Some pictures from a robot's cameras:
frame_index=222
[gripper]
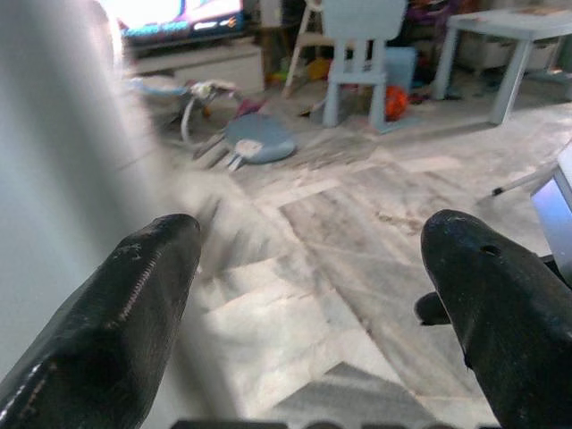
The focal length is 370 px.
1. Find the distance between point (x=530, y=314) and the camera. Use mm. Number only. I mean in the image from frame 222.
61
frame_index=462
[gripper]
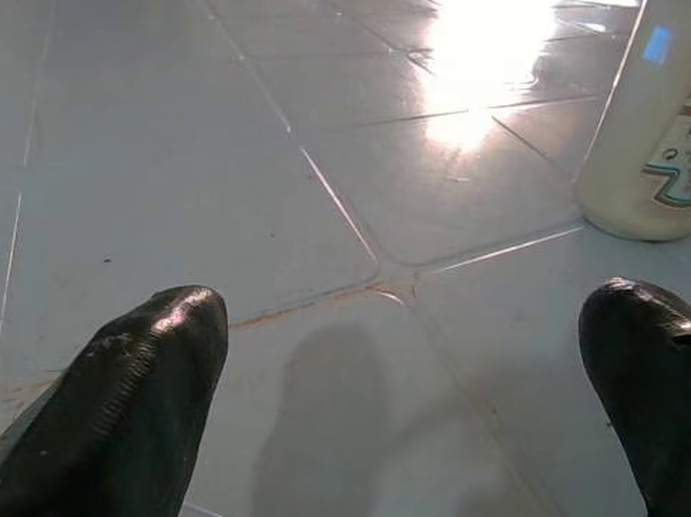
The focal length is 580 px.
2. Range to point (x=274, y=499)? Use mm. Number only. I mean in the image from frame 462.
124
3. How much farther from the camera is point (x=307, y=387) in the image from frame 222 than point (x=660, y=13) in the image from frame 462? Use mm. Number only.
652
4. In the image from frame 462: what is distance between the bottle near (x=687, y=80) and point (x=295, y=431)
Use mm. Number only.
168
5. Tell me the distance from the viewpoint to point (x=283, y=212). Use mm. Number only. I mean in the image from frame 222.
1351
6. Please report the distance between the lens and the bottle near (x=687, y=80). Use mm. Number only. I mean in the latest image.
190
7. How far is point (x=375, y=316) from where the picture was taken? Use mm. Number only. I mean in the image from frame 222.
979
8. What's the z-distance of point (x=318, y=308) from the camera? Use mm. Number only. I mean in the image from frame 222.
1011
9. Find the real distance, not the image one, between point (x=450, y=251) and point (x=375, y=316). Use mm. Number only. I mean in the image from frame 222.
952
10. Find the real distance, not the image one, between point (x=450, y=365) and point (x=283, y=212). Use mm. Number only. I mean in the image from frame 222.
728
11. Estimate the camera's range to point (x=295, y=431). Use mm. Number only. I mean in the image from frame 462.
139
